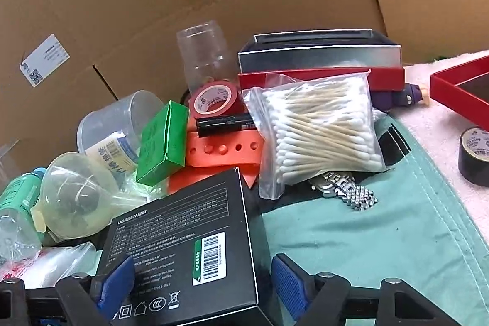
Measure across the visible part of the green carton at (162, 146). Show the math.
Real size: about 7.3 cm
Endpoints: (158, 182), (169, 101)
Apparent size = sqrt((169 - 158)^2 + (182 - 101)^2) = 82 px
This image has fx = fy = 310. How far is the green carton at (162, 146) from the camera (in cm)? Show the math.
Distance = focal length * real size / apparent size = 310 * 7.3 / 82 = 27.6 cm
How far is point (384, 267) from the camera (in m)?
0.140
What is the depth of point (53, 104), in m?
0.384
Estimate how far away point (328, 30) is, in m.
0.264
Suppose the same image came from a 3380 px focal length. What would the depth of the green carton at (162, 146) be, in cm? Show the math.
Distance = focal length * real size / apparent size = 3380 * 7.3 / 82 = 300.9 cm
